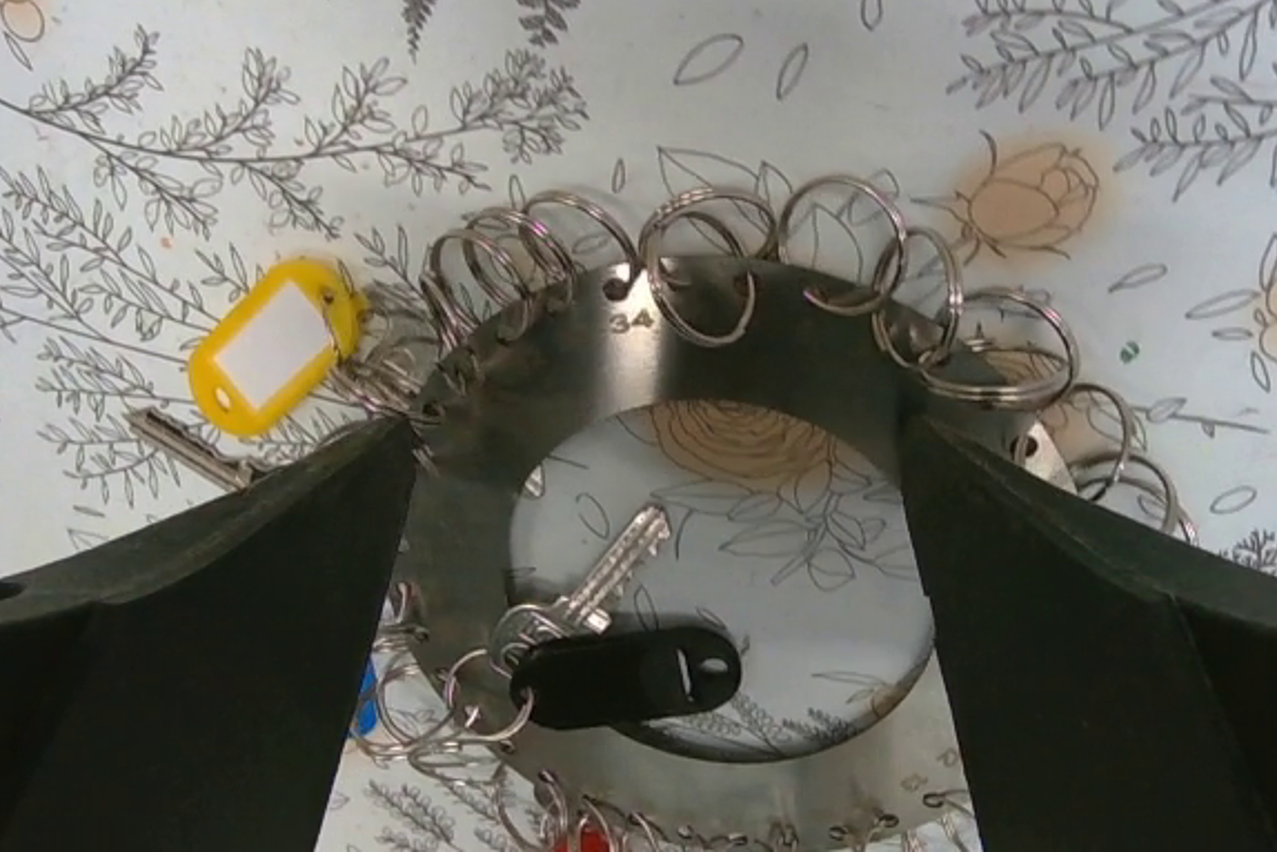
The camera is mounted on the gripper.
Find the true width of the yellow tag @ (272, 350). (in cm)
2.2 centimetres.
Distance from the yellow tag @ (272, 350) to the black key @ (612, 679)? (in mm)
96 millimetres.
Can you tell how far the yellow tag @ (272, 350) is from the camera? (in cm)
17.1 centimetres.
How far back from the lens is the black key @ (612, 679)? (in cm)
18.1 centimetres.
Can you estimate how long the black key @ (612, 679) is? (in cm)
5.0 centimetres.
